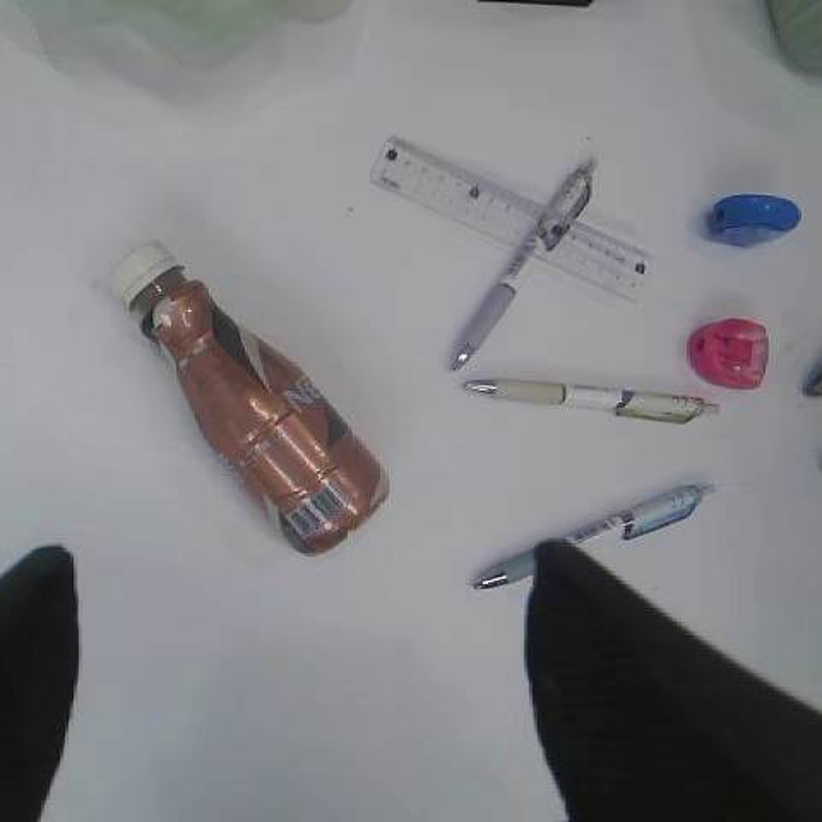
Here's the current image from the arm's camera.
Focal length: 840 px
Find: distance between gripper tips and the grey pen seen at (559, 214). Answer in cm. Reply in plain English. The distance separating the grey pen seen at (559, 214) from the fingertips is 39.7 cm.
